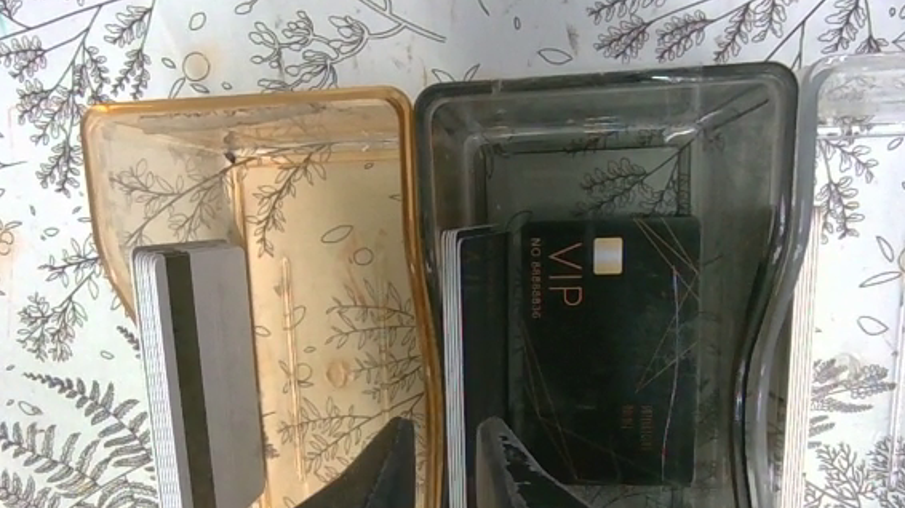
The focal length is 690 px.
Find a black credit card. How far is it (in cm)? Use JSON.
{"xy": [608, 272], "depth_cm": 20.7}
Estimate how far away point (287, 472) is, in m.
0.243
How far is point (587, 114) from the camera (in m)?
0.188
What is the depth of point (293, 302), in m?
0.231
